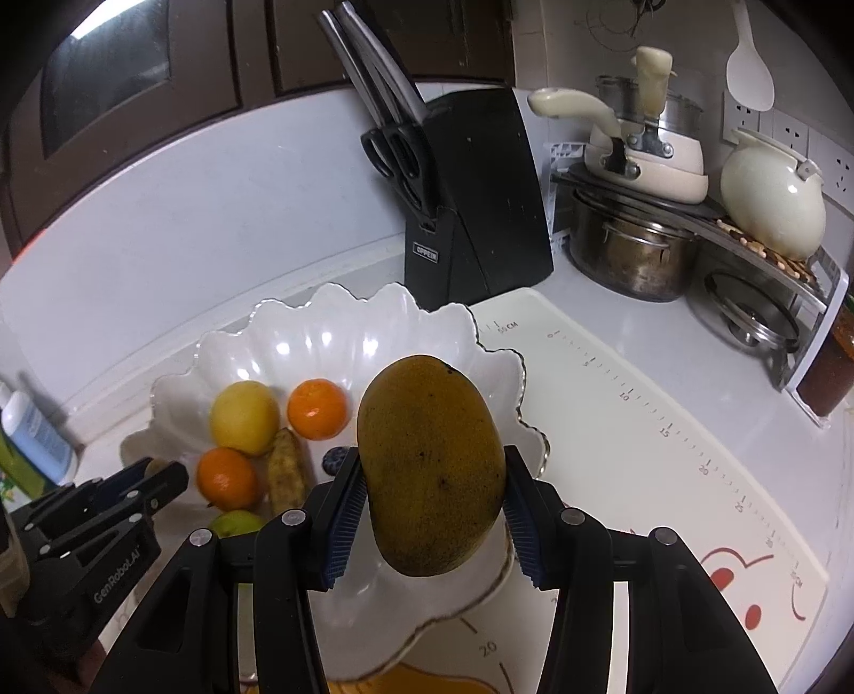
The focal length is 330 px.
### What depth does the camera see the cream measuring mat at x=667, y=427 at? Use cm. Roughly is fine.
22

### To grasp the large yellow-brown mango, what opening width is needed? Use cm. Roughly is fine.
5

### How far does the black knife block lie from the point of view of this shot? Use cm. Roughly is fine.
26

